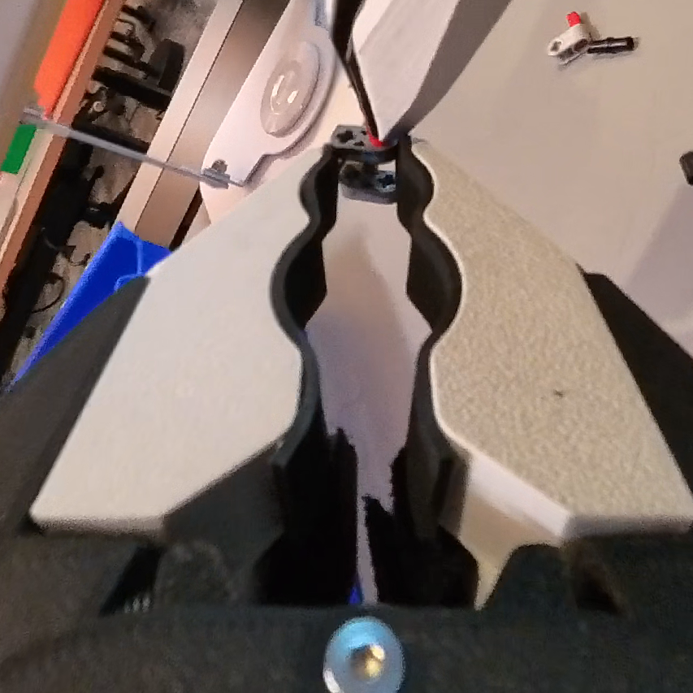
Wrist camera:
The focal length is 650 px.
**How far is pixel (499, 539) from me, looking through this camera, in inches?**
2.9 inches.

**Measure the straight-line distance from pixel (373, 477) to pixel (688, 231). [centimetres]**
15.5 centimetres.

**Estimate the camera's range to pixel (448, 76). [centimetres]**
10.6 centimetres.

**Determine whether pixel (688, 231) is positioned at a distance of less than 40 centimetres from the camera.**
Yes.

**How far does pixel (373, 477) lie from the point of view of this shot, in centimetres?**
28.2 centimetres.

